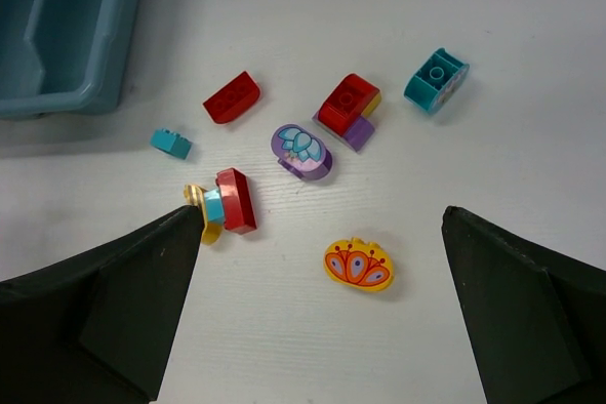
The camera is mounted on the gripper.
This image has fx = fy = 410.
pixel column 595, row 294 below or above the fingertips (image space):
below
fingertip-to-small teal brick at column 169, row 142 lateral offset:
17cm to the left
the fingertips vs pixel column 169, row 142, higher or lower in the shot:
lower
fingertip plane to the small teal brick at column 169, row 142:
23cm
